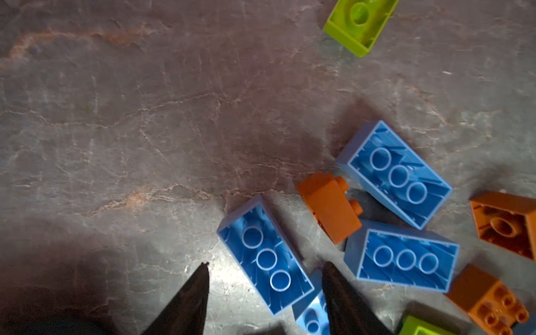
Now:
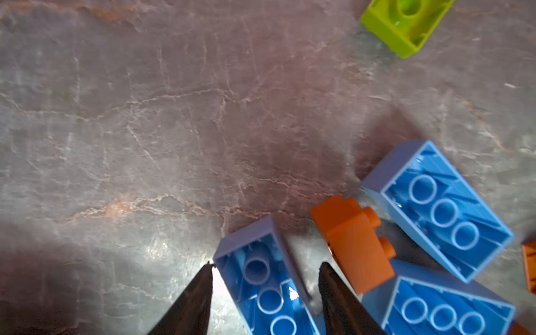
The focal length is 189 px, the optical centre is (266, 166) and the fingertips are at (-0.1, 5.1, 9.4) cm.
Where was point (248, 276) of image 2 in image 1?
[246, 242]
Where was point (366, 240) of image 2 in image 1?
[338, 201]
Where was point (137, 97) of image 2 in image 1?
[146, 105]
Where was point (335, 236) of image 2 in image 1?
[315, 202]
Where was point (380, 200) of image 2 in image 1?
[351, 173]
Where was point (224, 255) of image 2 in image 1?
[225, 228]
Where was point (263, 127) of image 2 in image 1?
[253, 121]
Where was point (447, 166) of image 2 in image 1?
[397, 139]
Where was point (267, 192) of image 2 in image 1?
[260, 175]
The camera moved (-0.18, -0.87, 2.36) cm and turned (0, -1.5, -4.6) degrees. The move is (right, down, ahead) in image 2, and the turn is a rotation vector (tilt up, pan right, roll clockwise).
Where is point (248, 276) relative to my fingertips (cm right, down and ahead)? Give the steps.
Same point in image 1: (246, 242)
Lens distortion: small
With the camera's turn undone = (246, 242) rotated by (0, 1.5, 4.6) degrees = (245, 240)
Shift in y = 240 - 276 = -36 px
Pixels from centre = 240 - 166 = 74 px
Depth = (focal length * move down - pixels from centre * move ahead) / shift = (189 * (-0.87) - 74 * 2.36) / (-36) = (-164.43 - 174.64) / (-36) = -339.07 / (-36) = 9.4 cm
Right of the camera ≈ -0.9 cm
Down from the camera ≈ 5.1 cm
From the fingertips = (right, down, depth) - fingertips = (-0.9, 5.1, 9.4) - (-0.1, 5.1, 9.4) = (-0.8, 0.0, 0.0) cm
Would closing now pinch that exact spot? yes
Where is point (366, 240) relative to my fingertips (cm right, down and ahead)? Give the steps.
Same point in image 1: (338, 201)
Lens distortion: small, but non-square pixels can throw off triangulation
Depth by eye ≈ 8.3 cm
Right of the camera ≈ 4.4 cm
Down from the camera ≈ 3.0 cm
From the fingertips = (right, down, depth) - fingertips = (4.4, 3.0, 8.3) - (-0.1, 5.1, 9.4) = (4.5, -2.1, -1.1) cm
Would closing now pinch that exact spot? no
